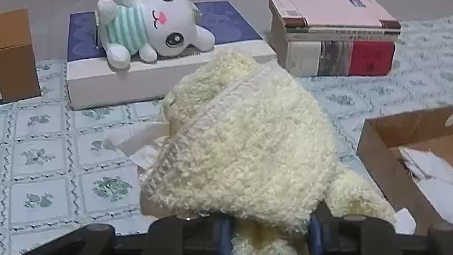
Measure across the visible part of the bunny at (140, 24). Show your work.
Actual size ≈ 15.4 cm
Edges: (98, 34), (194, 13)
Size in the image = √((194 − 98)² + (34 − 13)²) = 98 px
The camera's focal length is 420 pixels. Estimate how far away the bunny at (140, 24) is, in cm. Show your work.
Distance from the camera = focal length × actual size ÷ size in the image = 420 × 15.4 ÷ 98 = 66.0 cm
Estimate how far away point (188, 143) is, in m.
0.12
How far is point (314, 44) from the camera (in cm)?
73.5
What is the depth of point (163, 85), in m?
0.64
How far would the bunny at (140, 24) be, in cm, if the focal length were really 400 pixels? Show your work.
Distance from the camera = focal length × actual size ÷ size in the image = 400 × 15.4 ÷ 98 = 62.9 cm
